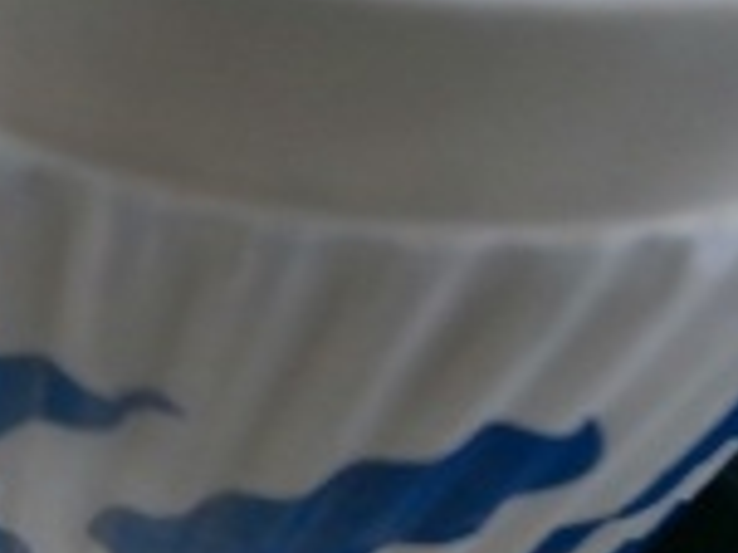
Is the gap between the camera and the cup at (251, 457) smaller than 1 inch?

Nope.

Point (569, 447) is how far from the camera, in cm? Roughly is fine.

About 5 centimeters.

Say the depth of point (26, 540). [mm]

About 55 millimeters.

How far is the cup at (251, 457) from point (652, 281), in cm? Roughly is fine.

About 2 centimeters.

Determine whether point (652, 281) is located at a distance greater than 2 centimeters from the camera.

Yep.

